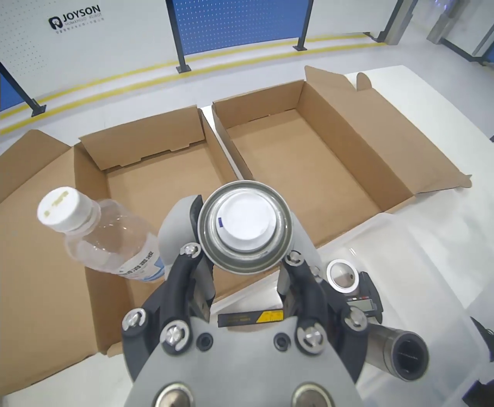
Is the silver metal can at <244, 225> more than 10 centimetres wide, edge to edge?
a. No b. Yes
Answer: a
